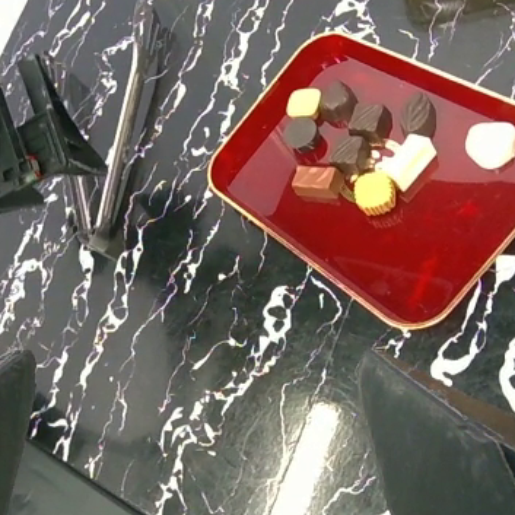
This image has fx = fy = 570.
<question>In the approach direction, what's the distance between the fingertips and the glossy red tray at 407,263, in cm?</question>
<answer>18.9 cm</answer>
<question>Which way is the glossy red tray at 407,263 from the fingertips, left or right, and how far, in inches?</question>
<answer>5.8 in to the right</answer>
